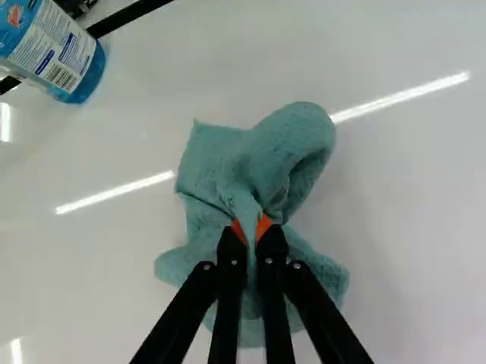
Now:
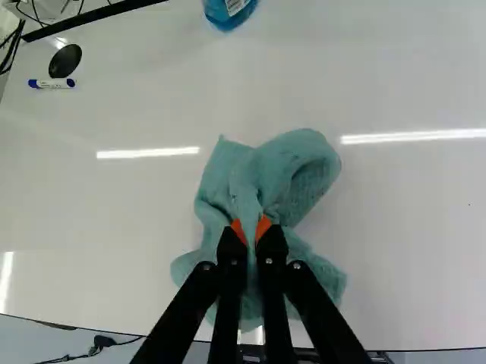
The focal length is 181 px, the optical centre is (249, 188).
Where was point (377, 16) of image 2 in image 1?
[225, 50]
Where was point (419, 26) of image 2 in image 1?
[271, 51]
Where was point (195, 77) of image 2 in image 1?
[57, 166]
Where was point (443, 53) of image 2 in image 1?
[301, 76]
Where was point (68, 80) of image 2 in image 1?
out of view
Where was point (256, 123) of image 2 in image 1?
[123, 207]
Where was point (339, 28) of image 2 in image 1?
[188, 75]
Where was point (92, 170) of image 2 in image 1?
out of view
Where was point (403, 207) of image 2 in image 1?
hidden
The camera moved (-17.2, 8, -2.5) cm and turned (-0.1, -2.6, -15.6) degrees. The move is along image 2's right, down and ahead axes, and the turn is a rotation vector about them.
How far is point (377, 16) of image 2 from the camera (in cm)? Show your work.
In image 1: (225, 50)
Lens distortion: too large to triangulate
Estimated depth ≈ 27.8 cm
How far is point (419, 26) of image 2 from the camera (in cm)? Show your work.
In image 1: (271, 51)
Lens distortion: too large to triangulate
Estimated depth ≈ 26.3 cm
